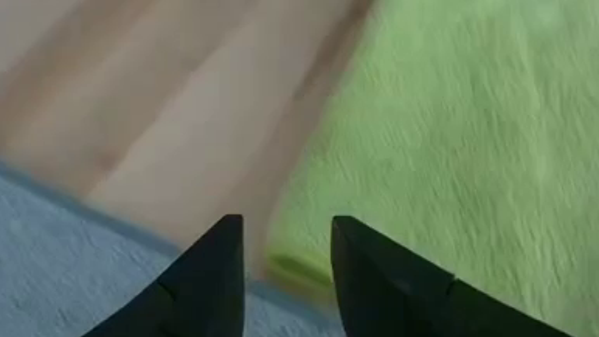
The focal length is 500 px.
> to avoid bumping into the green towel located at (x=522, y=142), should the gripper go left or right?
left
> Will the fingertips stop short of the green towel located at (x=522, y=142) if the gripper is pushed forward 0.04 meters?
yes
